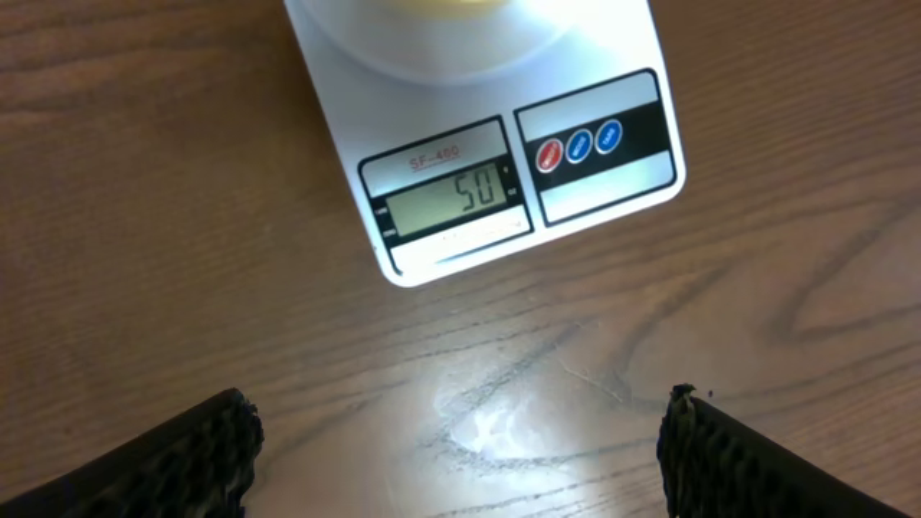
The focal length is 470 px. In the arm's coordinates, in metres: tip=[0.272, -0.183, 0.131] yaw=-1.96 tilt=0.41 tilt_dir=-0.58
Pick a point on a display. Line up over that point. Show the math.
Display: at (449, 197)
Where the gripper would land: (438, 311)
Error right in the image ~ 0.005 m
Error up in the image ~ 0.055 m
Image right, in the arm's axes = (cos(yaw), sin(yaw)) = (cos(-1.96), sin(-1.96)) = (-0.379, -0.925)
Image up, in the arm's axes = (-sin(yaw), cos(yaw)) = (0.925, -0.379)
Move = error right * image right + error up * image up = 0.005 * (-0.379, -0.925) + 0.055 * (0.925, -0.379) = (0.049, -0.025) m
Target = tip + move = (0.272, -0.183) + (0.049, -0.025) = (0.321, -0.208) m
Distance to move = sqrt(0.049**2 + (-0.025)**2) = 0.055 m
Lined up before the move (within 0.02 m)? 0.055 >= 0.02, so no
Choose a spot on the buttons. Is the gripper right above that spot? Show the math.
Buttons: at (579, 144)
Where the gripper would land: (438, 311)
Error right in the image ~ 0.063 m
Error up in the image ~ 0.079 m
Image right, in the arm's axes = (cos(yaw), sin(yaw)) = (cos(-1.96), sin(-1.96)) = (-0.379, -0.925)
Image up, in the arm's axes = (-sin(yaw), cos(yaw)) = (0.925, -0.379)
Move = error right * image right + error up * image up = 0.063 * (-0.379, -0.925) + 0.079 * (0.925, -0.379) = (0.049, -0.088) m
Target = tip + move = (0.272, -0.183) + (0.049, -0.088) = (0.321, -0.271) m
Distance to move = sqrt(0.049**2 + (-0.088)**2) = 0.101 m
Lined up (within 0.02 m)? 0.101 >= 0.02, so no
